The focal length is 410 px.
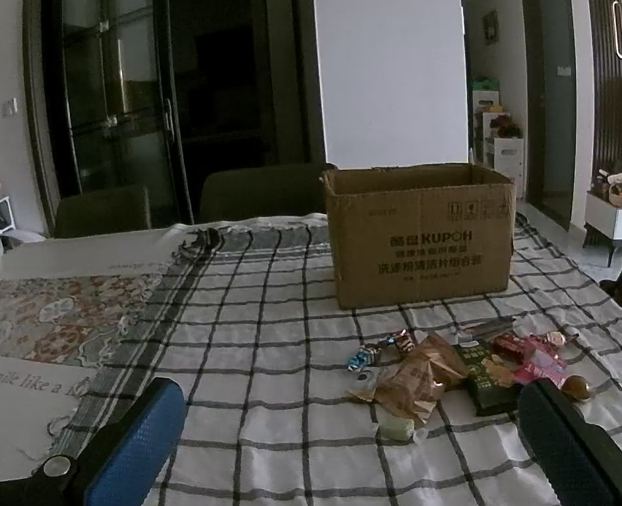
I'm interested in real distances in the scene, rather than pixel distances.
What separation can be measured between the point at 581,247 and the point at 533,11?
84.88 inches

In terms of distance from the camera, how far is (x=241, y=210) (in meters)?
1.011

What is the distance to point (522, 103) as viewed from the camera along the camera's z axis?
126.88 inches

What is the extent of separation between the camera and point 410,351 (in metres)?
0.389

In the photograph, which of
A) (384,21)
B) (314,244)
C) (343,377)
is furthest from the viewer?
(384,21)

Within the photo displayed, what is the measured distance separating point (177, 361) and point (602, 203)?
2522 millimetres

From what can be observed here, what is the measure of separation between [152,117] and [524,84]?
314.0 cm

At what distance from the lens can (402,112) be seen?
1.538 metres

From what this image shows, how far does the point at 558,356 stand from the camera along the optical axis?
1.126 feet

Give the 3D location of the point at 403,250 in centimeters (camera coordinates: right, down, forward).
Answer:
(10.9, -0.3, 47.5)

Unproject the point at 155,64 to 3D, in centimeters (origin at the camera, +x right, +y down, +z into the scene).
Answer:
(-74.7, -88.2, 167.5)

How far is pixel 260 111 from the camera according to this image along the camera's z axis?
5.814 ft

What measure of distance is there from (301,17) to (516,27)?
2757mm

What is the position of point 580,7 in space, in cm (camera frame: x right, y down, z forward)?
(172.8, -166.9, 188.3)

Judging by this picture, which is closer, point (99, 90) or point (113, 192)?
point (113, 192)

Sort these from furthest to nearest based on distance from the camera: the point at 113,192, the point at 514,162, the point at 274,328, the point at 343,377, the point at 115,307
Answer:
the point at 514,162 > the point at 113,192 > the point at 115,307 > the point at 274,328 > the point at 343,377

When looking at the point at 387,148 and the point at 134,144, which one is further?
the point at 134,144

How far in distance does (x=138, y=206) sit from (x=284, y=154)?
0.915 meters

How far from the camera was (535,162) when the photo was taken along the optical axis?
125.80 inches

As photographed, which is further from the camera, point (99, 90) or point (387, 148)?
point (99, 90)

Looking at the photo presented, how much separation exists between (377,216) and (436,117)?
126.0 centimetres

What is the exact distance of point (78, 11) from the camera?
62.37 inches

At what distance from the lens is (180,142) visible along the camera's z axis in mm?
1799
